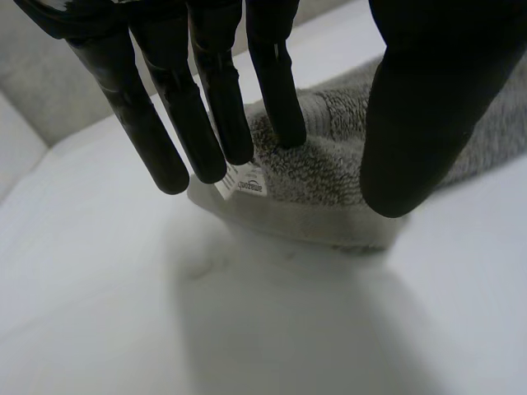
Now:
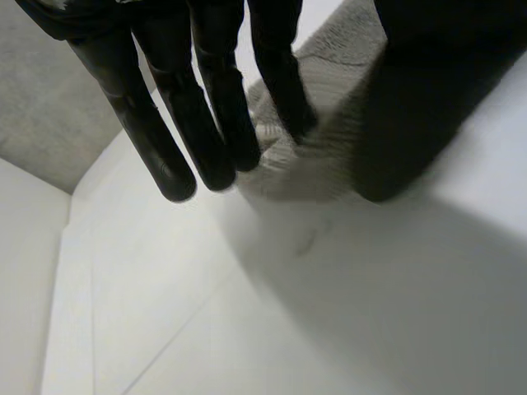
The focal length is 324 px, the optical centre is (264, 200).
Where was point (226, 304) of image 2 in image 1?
[114, 297]
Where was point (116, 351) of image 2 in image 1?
[2, 305]
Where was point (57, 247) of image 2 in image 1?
[8, 190]
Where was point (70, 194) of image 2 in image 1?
[48, 147]
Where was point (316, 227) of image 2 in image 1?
[217, 260]
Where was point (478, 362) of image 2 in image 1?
out of view
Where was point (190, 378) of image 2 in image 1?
[49, 351]
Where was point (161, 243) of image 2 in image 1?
[96, 223]
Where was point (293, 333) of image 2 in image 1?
[150, 342]
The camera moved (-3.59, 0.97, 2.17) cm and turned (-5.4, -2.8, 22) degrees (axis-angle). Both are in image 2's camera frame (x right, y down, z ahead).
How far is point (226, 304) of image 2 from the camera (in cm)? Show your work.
In image 1: (114, 297)
Lens distortion: small
Corrected for the turn = (114, 297) rotated by (5.4, 2.8, -22) degrees = (176, 307)
Shift in x = 176 - 226 = -50 px
Pixels from centre = 176 - 264 = -88 px
Depth = (focal length · move right - pixels from centre · move ahead) / shift = (324 · (-3.59) - (-88) · 2.17) / (-50) = (-1163.16 - (-190.96)) / (-50) = -972.2 / (-50) = 19.4 cm
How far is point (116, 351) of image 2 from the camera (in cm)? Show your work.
In image 1: (2, 305)
Lens distortion: small
Corrected for the turn = (2, 305) rotated by (5.4, 2.8, -22) degrees = (84, 350)
Shift in x = 84 - 116 = -32 px
Pixels from centre = 84 - 264 = -180 px
Depth = (focal length · move right - pixels from centre · move ahead) / shift = (324 · (-3.59) - (-180) · 2.17) / (-32) = (-1163.16 - (-390.6)) / (-32) = -772.56 / (-32) = 24.1 cm
